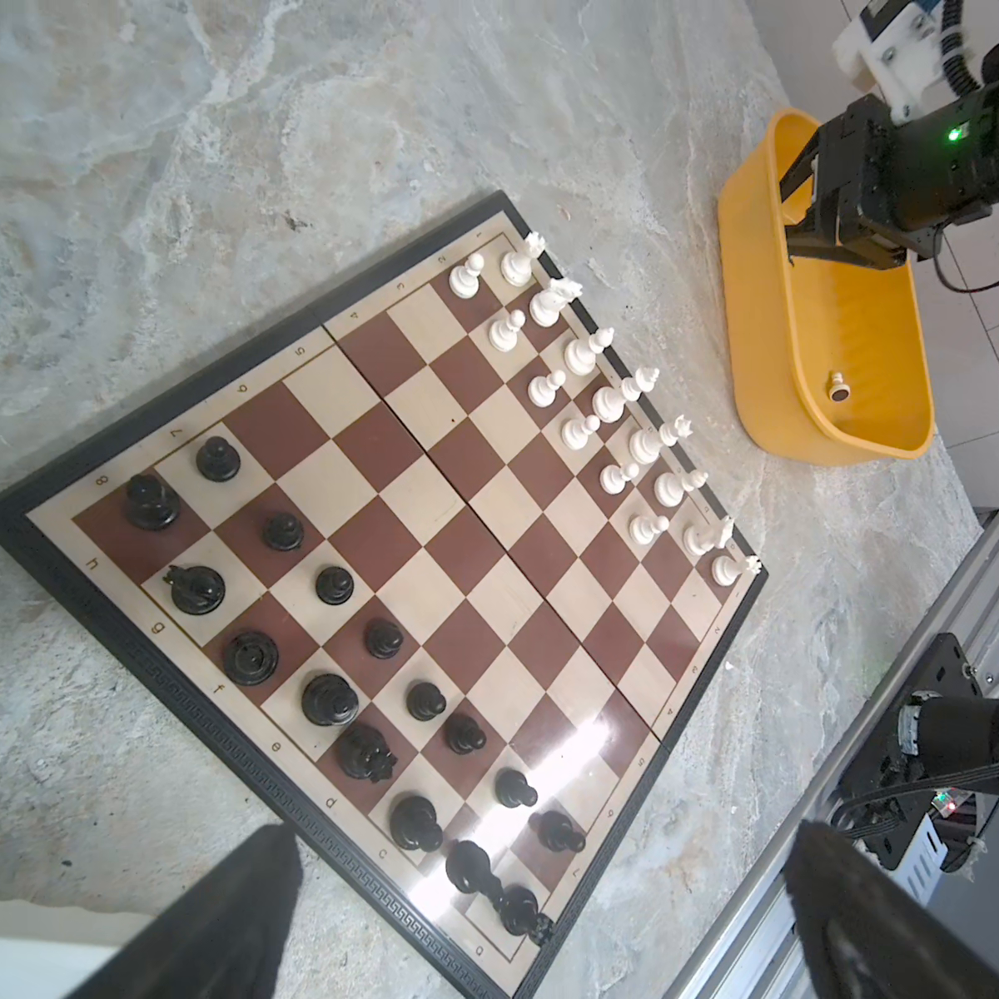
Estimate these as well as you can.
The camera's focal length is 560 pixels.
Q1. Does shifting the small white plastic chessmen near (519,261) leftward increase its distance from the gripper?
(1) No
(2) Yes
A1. 2

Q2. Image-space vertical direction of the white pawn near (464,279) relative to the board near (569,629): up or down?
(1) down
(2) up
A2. 2

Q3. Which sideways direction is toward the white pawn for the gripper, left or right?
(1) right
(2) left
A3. 2

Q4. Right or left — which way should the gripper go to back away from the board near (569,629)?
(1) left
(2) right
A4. 1

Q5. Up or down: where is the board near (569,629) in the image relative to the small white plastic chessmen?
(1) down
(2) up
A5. 1

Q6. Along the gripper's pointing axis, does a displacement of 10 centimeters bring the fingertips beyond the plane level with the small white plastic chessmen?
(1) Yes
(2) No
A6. 2

